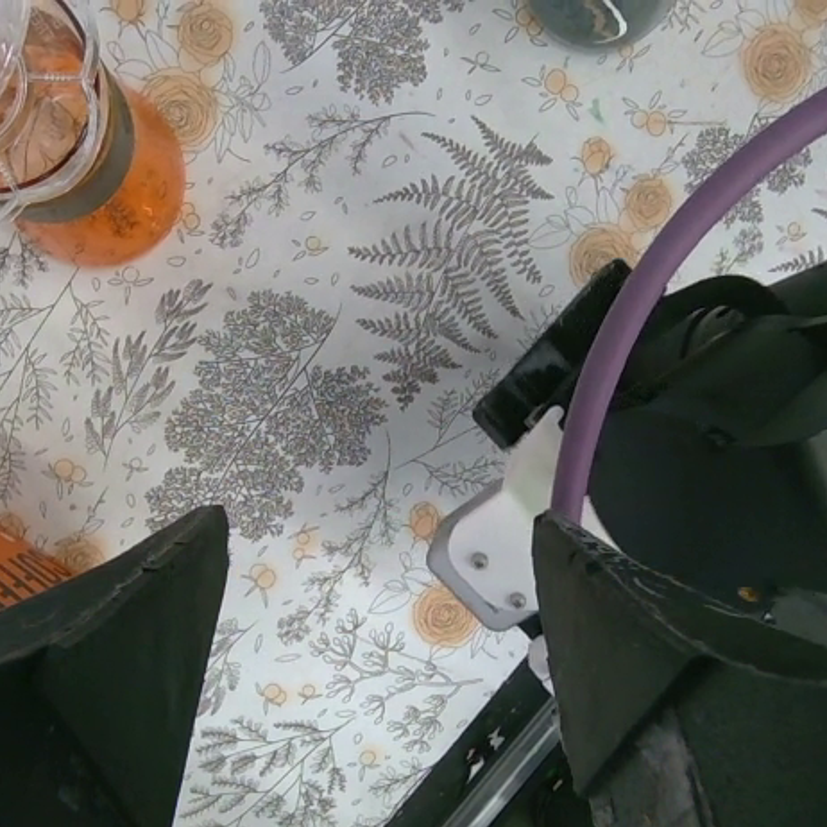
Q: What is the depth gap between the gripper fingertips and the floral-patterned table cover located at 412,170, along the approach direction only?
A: 26.2 centimetres
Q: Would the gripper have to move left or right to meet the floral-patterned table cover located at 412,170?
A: right
